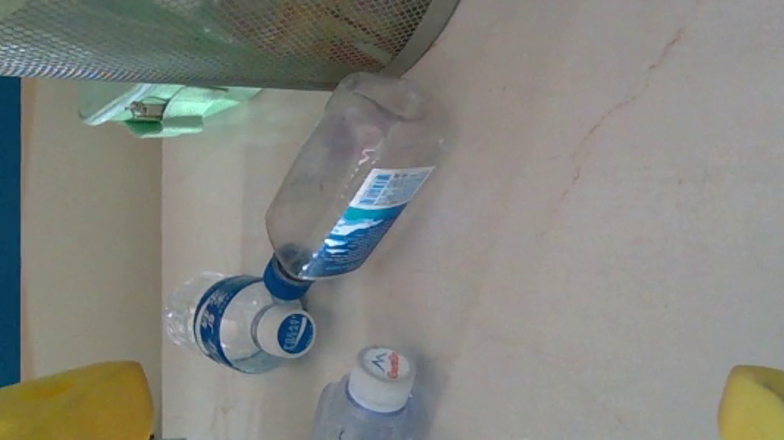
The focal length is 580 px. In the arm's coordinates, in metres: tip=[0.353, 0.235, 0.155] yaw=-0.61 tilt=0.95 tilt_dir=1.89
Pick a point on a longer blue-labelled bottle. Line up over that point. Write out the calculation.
Longer blue-labelled bottle: at (348, 194)
Where the gripper would land: (757, 301)
Error right in the picture ≈ -0.166 m
Error up in the picture ≈ 0.037 m
Picture right, in the arm's axes = (cos(yaw), sin(yaw)) = (cos(-0.61), sin(-0.61)) = (0.820, -0.573)
Picture up, in the arm's axes = (-sin(yaw), cos(yaw)) = (0.573, 0.820)
Move = error right × picture right + error up × picture up = -0.166 × (0.820, -0.573) + 0.037 × (0.573, 0.820) = (-0.115, 0.125) m
Goal = tip + move = (0.353, 0.235) + (-0.115, 0.125) = (0.238, 0.360) m
Length of the move = √((-0.115)² + 0.125²) = 0.170 m
Lined up to begin with (within 0.02 m)? 0.170 ≥ 0.02, so no
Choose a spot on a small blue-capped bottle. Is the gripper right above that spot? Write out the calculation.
Small blue-capped bottle: at (240, 323)
Where the gripper would land: (757, 301)
Error right in the picture ≈ -0.285 m
Error up in the picture ≈ -0.044 m
Picture right, in the arm's axes = (cos(yaw), sin(yaw)) = (cos(-0.61), sin(-0.61)) = (0.820, -0.573)
Picture up, in the arm's axes = (-sin(yaw), cos(yaw)) = (0.573, 0.820)
Move = error right × picture right + error up × picture up = -0.285 × (0.820, -0.573) + (-0.044) × (0.573, 0.820) = (-0.259, 0.127) m
Goal = tip + move = (0.353, 0.235) + (-0.259, 0.127) = (0.094, 0.362) m
Length of the move = √((-0.259)² + 0.127²) = 0.288 m
Lined up (within 0.02 m)? 0.288 ≥ 0.02, so no
